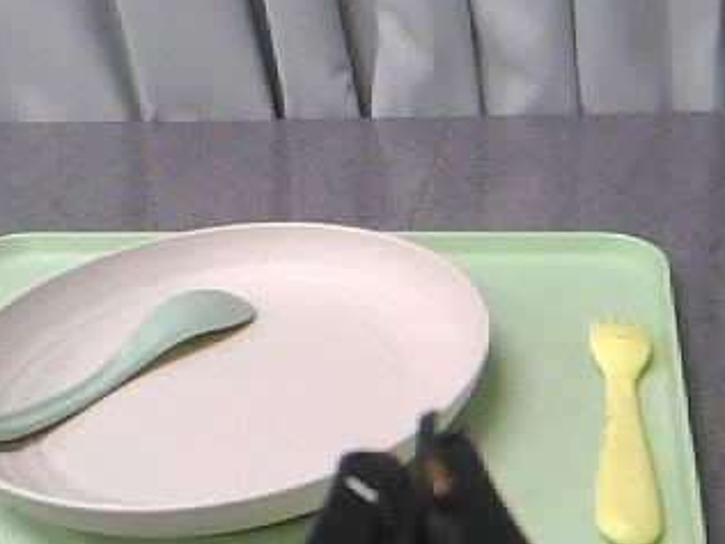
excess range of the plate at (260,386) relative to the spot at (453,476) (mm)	383
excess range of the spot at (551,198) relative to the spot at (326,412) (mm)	189
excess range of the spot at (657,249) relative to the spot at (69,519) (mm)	161
